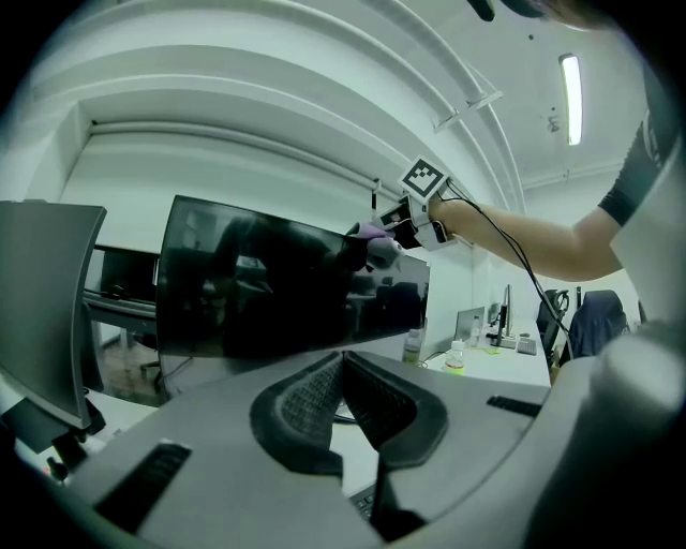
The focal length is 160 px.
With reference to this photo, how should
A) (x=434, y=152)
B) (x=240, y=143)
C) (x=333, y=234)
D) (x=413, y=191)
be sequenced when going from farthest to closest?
1. (x=434, y=152)
2. (x=240, y=143)
3. (x=333, y=234)
4. (x=413, y=191)

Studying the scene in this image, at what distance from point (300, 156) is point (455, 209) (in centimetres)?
78.0

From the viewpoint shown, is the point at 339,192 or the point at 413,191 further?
the point at 339,192

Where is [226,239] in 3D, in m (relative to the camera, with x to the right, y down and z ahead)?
(-0.170, -0.048, 0.206)

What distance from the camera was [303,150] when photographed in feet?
2.338

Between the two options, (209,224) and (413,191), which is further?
(413,191)

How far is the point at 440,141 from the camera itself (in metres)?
0.780

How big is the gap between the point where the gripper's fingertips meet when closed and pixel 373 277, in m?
0.256

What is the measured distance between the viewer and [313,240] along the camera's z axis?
0.281 meters

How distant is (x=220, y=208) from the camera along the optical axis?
20.0 centimetres

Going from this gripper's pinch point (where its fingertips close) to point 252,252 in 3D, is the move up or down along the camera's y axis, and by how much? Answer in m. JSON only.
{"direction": "up", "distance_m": 0.083}

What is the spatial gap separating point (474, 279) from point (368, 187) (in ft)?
6.248

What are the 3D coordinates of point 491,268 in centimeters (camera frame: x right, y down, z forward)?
(203.6, -4.9, 175.6)

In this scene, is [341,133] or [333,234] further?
[341,133]

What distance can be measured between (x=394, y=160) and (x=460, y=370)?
1.024 metres

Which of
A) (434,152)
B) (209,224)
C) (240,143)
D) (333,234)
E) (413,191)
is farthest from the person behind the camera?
(434,152)

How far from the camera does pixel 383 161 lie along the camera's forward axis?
2.552ft

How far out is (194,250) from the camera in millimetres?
181

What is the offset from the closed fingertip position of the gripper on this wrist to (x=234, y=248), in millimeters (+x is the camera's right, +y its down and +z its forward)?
(-167, -89, 102)

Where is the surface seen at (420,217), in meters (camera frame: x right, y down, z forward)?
(0.132, -0.093, 0.250)

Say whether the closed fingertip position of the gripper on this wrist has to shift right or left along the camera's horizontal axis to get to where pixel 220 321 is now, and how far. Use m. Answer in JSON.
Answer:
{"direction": "left", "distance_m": 0.186}

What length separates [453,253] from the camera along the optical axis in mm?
1513

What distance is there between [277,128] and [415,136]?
778 mm

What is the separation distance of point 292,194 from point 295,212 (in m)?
0.094

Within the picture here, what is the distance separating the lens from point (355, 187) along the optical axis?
0.902 m

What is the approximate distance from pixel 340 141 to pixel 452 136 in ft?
2.438

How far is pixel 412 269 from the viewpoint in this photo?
0.438 meters
